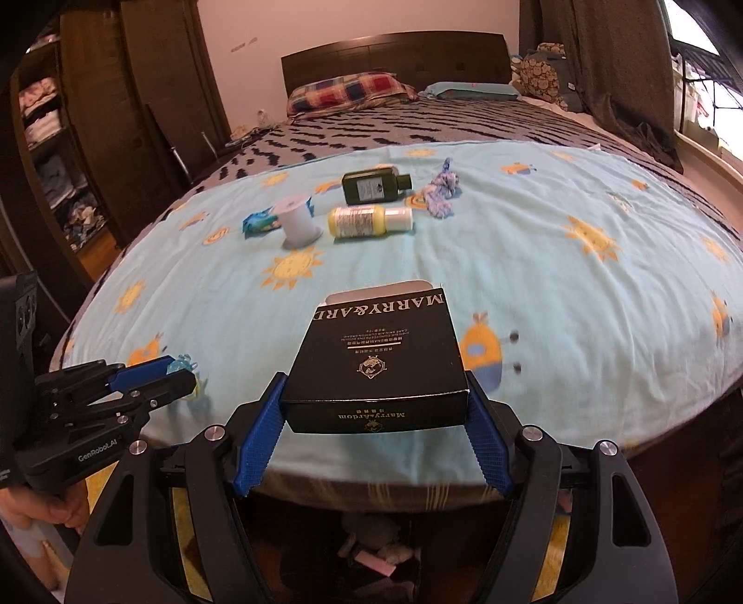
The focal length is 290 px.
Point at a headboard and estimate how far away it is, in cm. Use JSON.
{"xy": [408, 62], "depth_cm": 130.3}
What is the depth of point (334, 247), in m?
0.277
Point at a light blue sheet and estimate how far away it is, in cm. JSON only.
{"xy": [511, 250], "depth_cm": 21.4}
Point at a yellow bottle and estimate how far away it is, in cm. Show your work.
Pixel: (360, 221)
Edges: (328, 223), (412, 218)
Apparent size = sqrt((412 - 328)^2 + (223 - 218)^2) = 84 px
Real size: about 8.3 cm
Distance from the camera = focal length * real size / apparent size = 290 * 8.3 / 84 = 28.7 cm
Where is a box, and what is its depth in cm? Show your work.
Pixel: (377, 364)
Edges: (292, 365), (459, 352)
Apparent size = sqrt((459 - 292)^2 + (365 - 352)^2) = 168 px
Real size: about 6.8 cm
Distance from the camera = focal length * real size / apparent size = 290 * 6.8 / 168 = 11.7 cm
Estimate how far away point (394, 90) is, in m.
1.169
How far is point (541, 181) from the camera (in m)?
0.315
